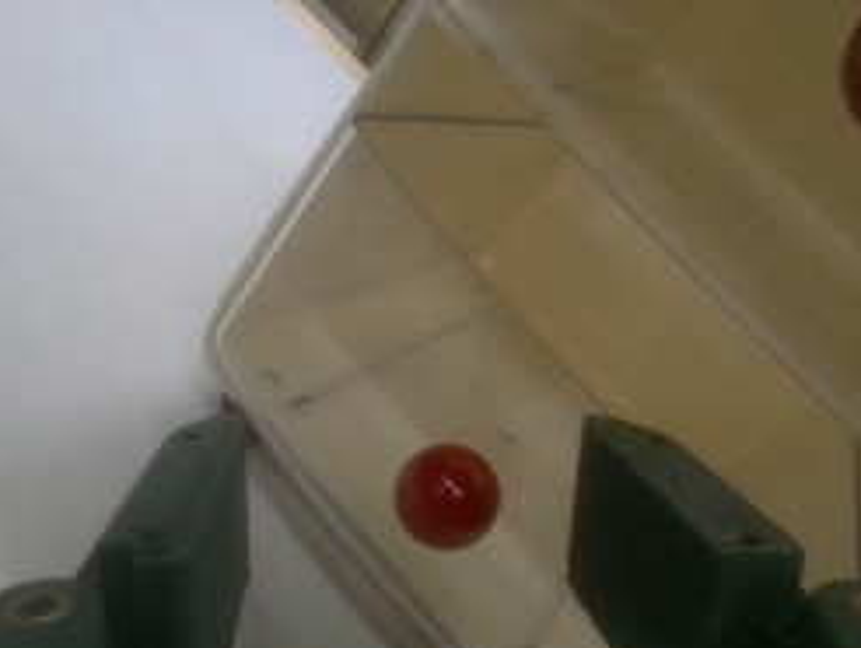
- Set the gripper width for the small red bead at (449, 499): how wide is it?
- 1.6 cm.
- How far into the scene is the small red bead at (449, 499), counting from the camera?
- 12.1 cm.
